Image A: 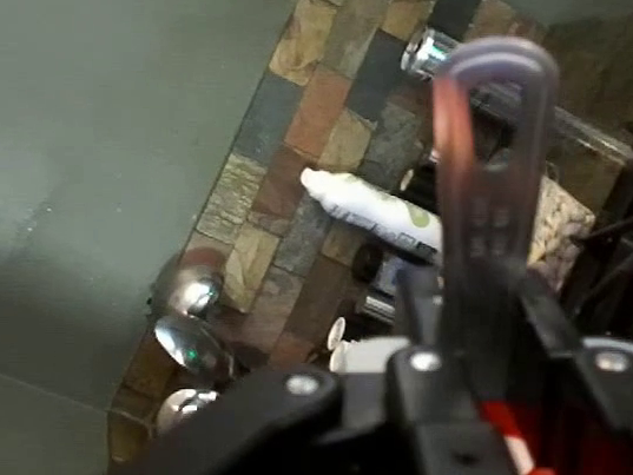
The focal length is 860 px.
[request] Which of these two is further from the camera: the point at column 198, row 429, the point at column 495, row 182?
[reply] the point at column 495, row 182
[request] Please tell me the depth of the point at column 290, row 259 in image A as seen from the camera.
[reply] 99.5 centimetres
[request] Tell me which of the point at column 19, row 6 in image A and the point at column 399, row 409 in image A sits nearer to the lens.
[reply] the point at column 399, row 409 in image A
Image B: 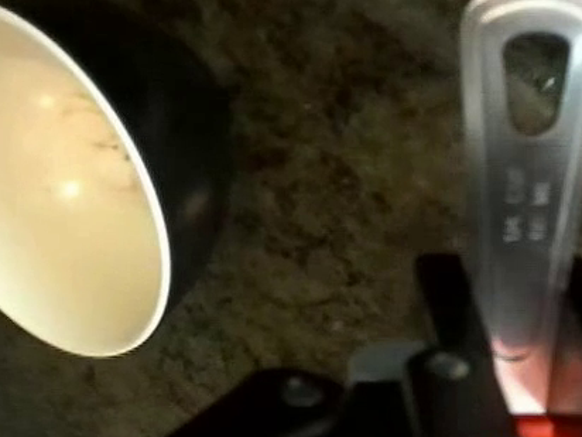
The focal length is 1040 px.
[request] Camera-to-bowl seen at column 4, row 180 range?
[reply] 34.8 centimetres
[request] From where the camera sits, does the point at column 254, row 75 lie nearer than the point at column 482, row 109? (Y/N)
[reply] N
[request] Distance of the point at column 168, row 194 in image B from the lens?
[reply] 27.1 centimetres
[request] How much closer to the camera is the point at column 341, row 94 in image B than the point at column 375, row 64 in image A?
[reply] 69.9 centimetres
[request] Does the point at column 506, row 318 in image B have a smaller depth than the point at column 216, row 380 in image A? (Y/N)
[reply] Y
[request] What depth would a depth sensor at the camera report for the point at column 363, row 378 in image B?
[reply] 13.4 centimetres
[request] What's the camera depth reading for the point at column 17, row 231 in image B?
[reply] 34.6 centimetres
